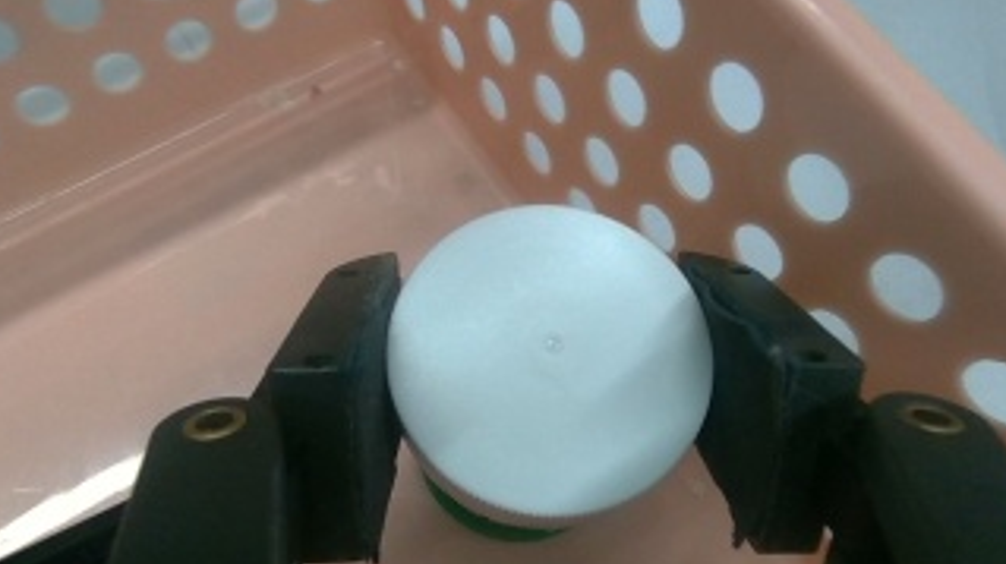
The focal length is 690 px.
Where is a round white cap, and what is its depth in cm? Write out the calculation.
Position in the image: (547, 354)
Edges: (406, 433), (691, 290)
Size in the image = sqrt((691 - 406)**2 + (433 - 290)**2) = 319 px
Real size ~ 3.8 cm
Depth = focal length * real size / size in the image = 690 * 3.8 / 319 = 8.2 cm
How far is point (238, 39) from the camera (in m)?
0.140
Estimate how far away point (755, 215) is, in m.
0.091
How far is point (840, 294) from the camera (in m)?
0.086
